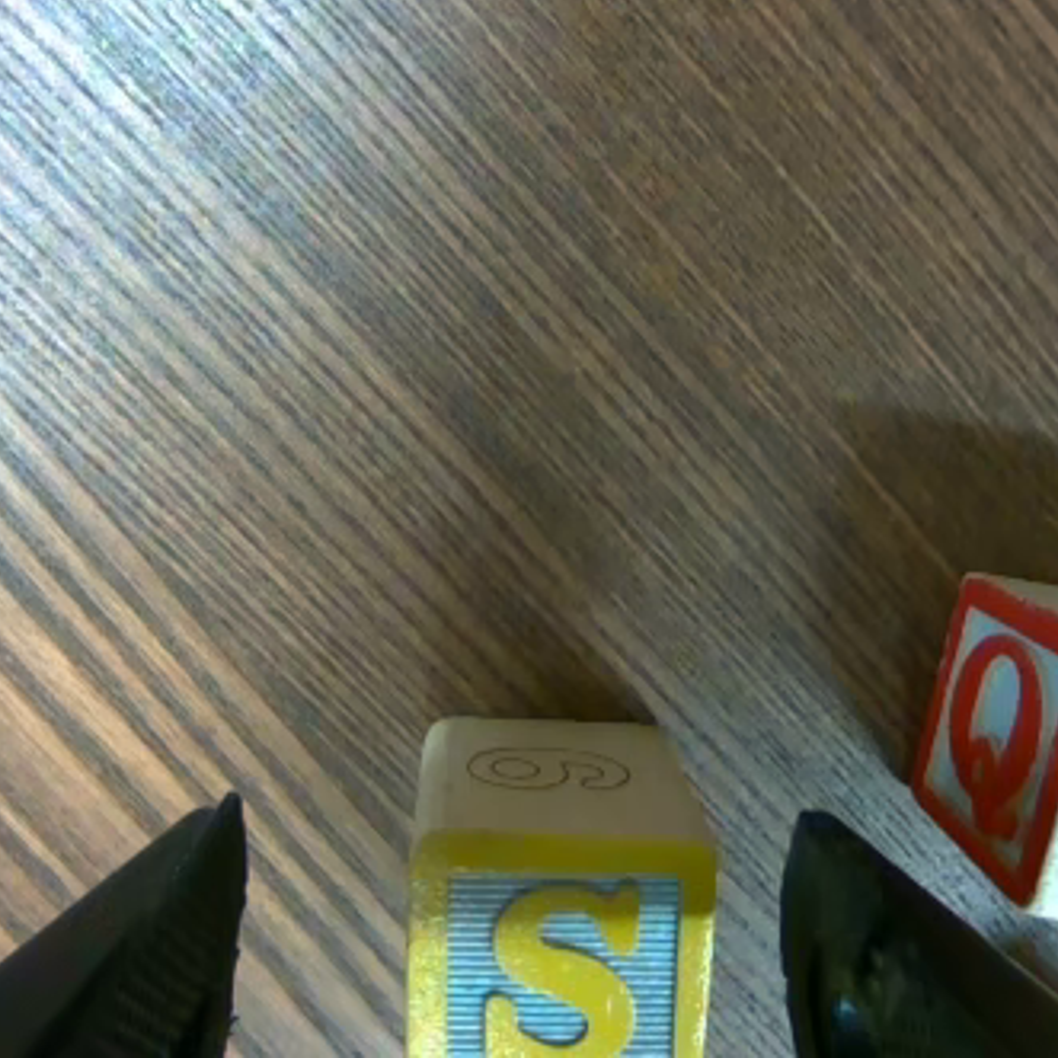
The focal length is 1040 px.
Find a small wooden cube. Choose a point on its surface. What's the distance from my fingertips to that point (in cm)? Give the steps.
Where the fingertips would meet: pixel (512, 860), depth ≈ 9.5 cm
Small wooden cube: pixel (564, 861), depth ≈ 9.0 cm
Ahead = object depth - fingertip depth = 9.0 - 9.5 = -0.5 cm
Right of the fingertips ≈ 0.4 cm
Down from the fingertips ≈ -0.2 cm
Total distance = sqrt(ahead^2 + right^2 + down^2) = sqrt((-0.5)^2 + 0.4^2 + (-0.2)^2) = 0.7 cm
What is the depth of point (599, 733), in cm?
12.3
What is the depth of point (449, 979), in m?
0.09
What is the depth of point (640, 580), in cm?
12.6
